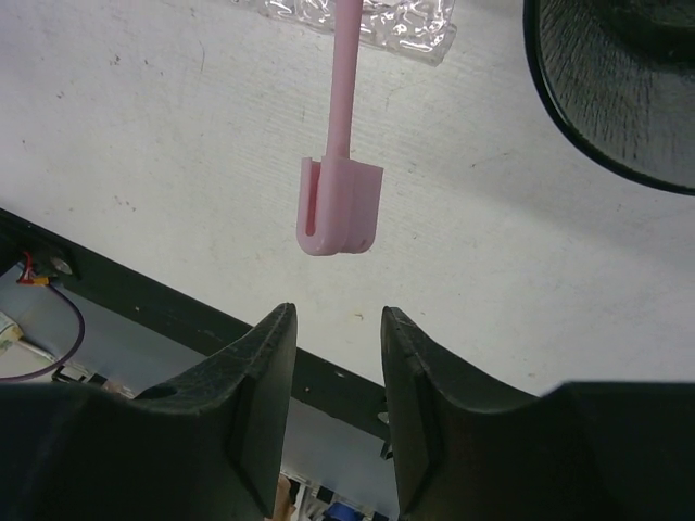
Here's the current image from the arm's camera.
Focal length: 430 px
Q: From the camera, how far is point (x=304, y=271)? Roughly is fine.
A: 365 millimeters.
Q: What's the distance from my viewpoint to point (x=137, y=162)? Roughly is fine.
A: 344 millimeters.
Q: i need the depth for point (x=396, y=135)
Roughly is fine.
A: 239 millimeters.
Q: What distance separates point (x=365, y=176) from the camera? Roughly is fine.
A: 121 millimeters.
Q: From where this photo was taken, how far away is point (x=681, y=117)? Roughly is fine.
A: 100 millimeters.
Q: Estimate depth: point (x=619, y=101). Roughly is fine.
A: 100 millimeters.
